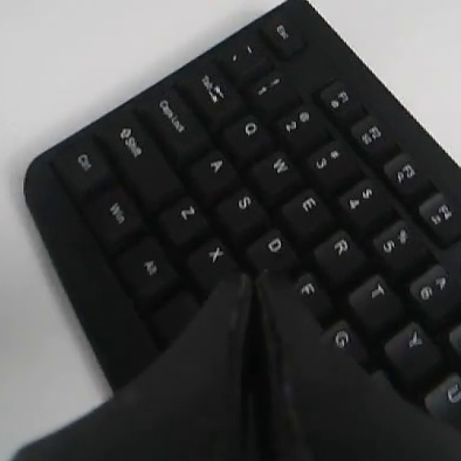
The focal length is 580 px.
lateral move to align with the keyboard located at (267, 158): right: 0.8 cm
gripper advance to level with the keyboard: 10.5 cm
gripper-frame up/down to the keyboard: up: 0.7 cm
